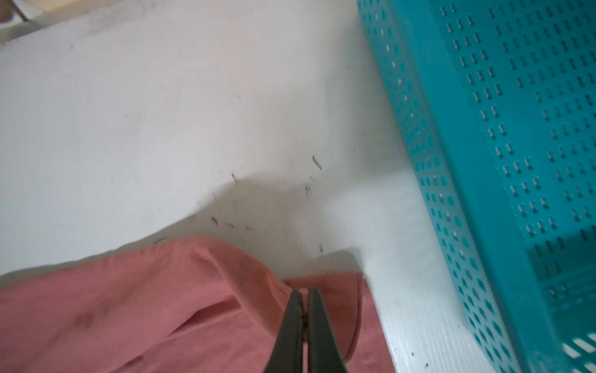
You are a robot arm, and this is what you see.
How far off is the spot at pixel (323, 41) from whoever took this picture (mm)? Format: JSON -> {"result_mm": 183}
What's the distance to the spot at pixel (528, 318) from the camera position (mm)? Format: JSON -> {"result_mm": 67}
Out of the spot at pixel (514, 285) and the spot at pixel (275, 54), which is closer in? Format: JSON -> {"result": "spot at pixel (514, 285)"}
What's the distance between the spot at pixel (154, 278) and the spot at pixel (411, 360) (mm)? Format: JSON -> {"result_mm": 207}
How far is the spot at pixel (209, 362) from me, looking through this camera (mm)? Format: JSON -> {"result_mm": 167}
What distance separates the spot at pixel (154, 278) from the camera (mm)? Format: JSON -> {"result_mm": 167}
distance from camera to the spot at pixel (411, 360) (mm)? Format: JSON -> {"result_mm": 161}
